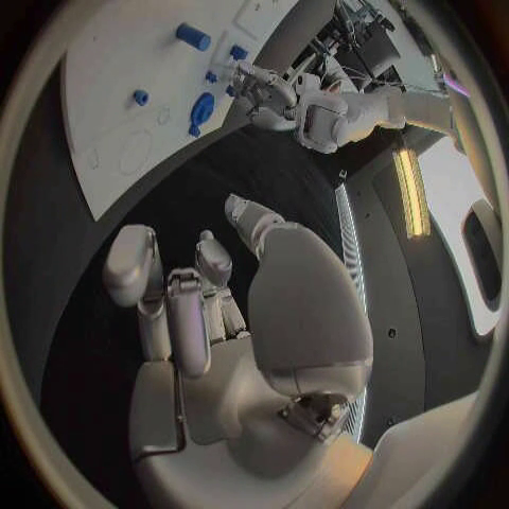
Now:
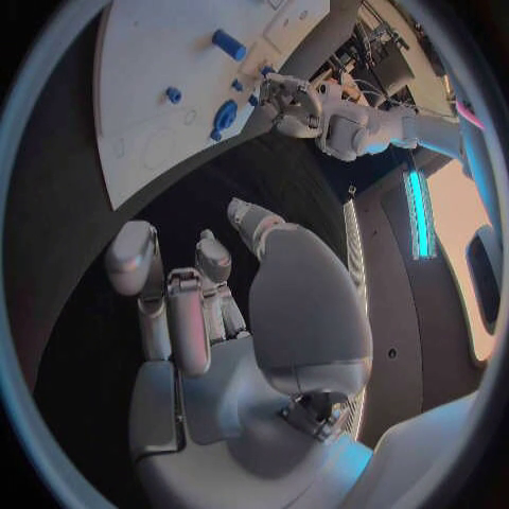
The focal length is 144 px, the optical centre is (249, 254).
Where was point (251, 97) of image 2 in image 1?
[229, 87]
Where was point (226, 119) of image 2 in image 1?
[203, 113]
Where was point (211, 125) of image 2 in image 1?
[188, 121]
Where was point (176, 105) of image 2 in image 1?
[145, 107]
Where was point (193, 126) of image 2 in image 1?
[169, 125]
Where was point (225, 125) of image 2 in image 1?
[203, 119]
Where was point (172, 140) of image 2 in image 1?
[147, 142]
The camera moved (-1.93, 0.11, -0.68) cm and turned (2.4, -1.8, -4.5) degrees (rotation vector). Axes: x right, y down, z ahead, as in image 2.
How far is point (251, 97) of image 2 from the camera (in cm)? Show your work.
Match in image 1: (229, 87)
Lens distortion: too large to triangulate
Estimated depth ~ 26.5 cm
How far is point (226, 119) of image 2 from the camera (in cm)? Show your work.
Match in image 1: (203, 113)
Lens distortion: too large to triangulate
Estimated depth ~ 24.7 cm
